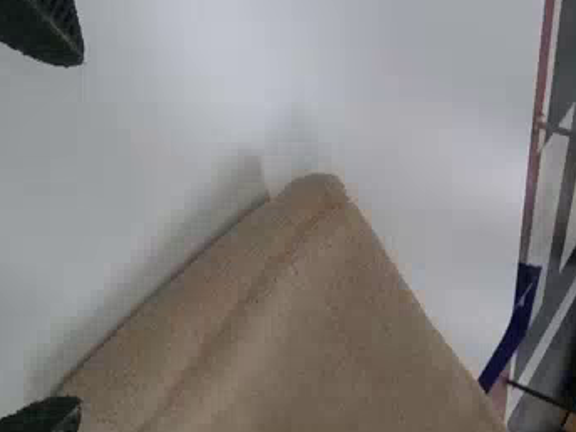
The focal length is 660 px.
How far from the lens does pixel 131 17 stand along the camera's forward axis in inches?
9.80

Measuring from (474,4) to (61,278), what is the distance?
354mm

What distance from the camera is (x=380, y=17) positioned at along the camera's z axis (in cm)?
38.4

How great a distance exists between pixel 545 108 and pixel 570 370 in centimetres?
622.3

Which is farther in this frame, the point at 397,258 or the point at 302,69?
the point at 397,258

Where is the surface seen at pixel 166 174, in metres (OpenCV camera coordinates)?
(-0.052, -0.018, 0.292)

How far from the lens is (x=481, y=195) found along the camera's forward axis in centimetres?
62.9

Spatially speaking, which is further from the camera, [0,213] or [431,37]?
[431,37]

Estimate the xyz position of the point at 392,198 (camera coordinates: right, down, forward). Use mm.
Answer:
(78, -13, 481)

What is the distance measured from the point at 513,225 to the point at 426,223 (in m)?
0.253

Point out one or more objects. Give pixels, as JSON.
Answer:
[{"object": "towel", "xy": [330, 421]}]

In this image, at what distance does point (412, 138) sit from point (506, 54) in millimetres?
153

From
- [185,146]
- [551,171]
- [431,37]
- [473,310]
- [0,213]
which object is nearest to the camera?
[0,213]

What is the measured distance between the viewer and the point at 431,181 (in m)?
0.523

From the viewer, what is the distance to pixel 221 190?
0.326 meters

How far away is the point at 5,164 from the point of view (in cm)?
22.9

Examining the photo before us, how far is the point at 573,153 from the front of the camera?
4612mm

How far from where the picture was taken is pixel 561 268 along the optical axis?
19.178ft
